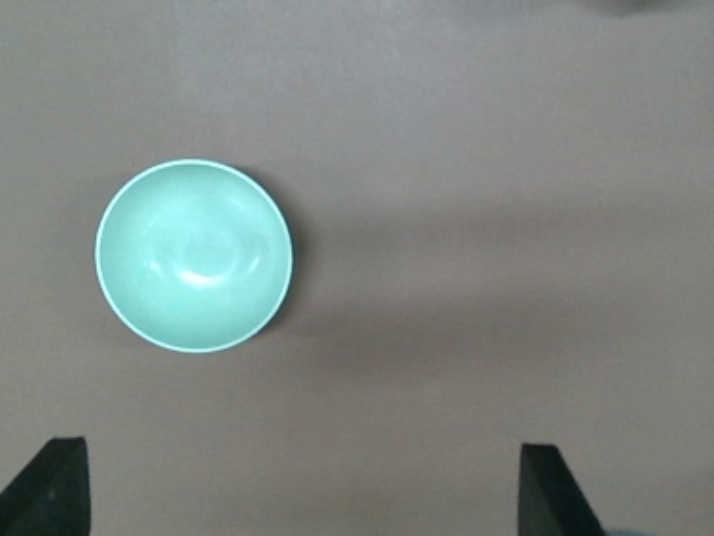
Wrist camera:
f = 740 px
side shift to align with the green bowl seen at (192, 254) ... 11.1 centimeters left
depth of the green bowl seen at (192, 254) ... 55.4 centimeters
